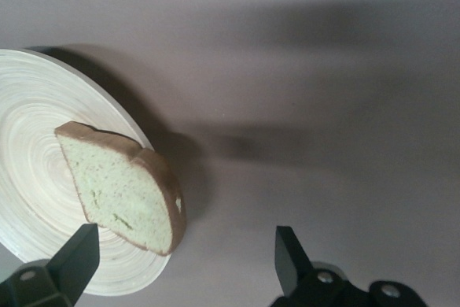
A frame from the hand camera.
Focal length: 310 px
1. How far are the fingers' ends from the plate near (x=15, y=94)? In centimetres, please.
25.7 cm
2. How far are the fingers' ends from the bread near (x=126, y=184)? In centimetres, please.
11.3 cm
